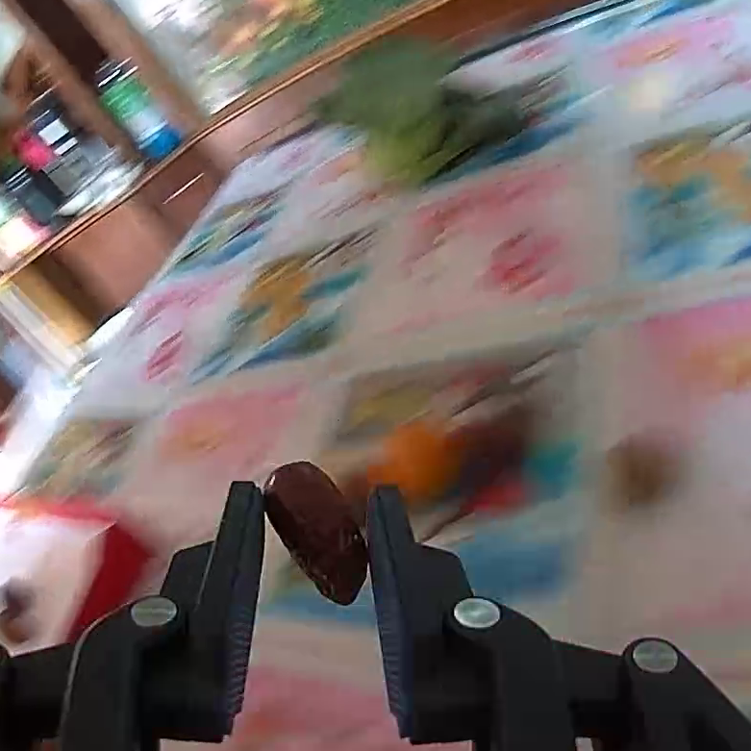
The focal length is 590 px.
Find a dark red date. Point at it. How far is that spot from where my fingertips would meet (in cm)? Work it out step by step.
Where the fingertips would meet: pixel (319, 509), depth ≈ 12.9 cm
Dark red date: pixel (316, 532), depth ≈ 11.8 cm
Forward = object depth − fingertip depth = 11.8 − 12.9 = -1.1 cm
Right of the fingertips ≈ -0.1 cm
Down from the fingertips ≈ 0.2 cm
Distance = √(forward² + right² + down²) = √((-1.1)² + (-0.1)² + 0.2²) = 1.1 cm
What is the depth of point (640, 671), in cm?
6.2
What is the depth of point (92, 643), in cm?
7.0
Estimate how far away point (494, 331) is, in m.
0.263
